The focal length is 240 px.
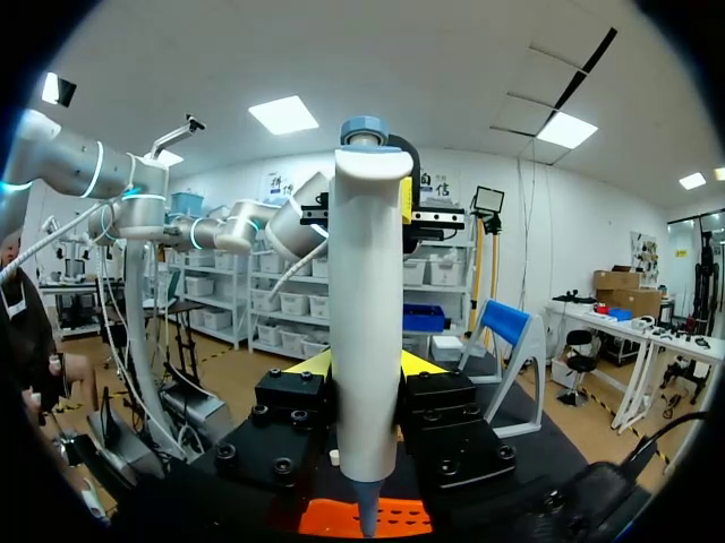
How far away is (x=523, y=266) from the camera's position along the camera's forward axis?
2450 millimetres

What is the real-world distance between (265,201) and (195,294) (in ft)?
5.401

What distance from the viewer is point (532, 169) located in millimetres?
2449

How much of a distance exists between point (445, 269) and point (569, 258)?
2008mm

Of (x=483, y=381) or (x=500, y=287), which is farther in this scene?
(x=500, y=287)

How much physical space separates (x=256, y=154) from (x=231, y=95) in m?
1.430

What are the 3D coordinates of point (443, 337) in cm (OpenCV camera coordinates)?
(31.3, 30.3, 92.0)

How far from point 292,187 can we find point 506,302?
3.085 m

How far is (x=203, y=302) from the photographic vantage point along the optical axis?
2.615 meters

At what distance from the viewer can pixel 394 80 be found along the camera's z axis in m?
1.556

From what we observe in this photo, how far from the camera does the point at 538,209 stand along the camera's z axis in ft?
7.995

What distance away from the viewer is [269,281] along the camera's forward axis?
2903 millimetres

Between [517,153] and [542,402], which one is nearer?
[542,402]

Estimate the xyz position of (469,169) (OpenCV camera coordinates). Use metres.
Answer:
(1.262, -1.180, 2.602)

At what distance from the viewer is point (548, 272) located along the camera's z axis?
2388 mm

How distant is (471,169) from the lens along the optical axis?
2.597 meters

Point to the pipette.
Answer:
(368, 307)

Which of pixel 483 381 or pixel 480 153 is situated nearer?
pixel 483 381
